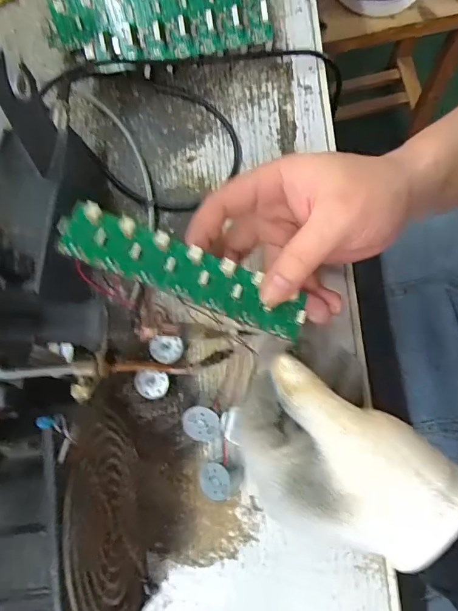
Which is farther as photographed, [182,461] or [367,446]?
[182,461]

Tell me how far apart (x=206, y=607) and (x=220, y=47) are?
1.268 ft

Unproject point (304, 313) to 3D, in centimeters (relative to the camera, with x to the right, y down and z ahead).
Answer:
(4.3, 0.5, 25.0)

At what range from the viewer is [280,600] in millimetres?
270

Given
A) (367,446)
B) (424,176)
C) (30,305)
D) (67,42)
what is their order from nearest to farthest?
(30,305) < (367,446) < (424,176) < (67,42)

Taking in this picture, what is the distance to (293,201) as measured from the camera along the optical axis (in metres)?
0.25

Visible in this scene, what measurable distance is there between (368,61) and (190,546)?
1.05 meters

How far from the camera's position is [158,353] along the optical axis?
0.979 feet

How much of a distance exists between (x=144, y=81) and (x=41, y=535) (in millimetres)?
328

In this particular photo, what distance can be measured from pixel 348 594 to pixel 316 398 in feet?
0.47

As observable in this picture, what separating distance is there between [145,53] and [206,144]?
7.9cm

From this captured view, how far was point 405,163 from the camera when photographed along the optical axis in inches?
10.08

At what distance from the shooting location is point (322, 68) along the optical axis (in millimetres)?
345

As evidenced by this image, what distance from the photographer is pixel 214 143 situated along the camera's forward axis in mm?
345

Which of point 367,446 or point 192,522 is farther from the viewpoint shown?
point 192,522

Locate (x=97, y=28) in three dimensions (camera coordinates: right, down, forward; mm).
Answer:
(-97, -204, 322)

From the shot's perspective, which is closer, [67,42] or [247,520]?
[247,520]

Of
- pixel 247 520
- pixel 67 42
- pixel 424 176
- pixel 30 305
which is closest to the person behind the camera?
pixel 30 305

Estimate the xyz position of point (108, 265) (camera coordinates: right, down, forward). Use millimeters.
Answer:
(-65, -21, 234)

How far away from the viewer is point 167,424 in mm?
301

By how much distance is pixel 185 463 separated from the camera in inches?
11.56

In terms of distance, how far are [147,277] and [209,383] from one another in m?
0.10

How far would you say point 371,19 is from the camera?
0.71m
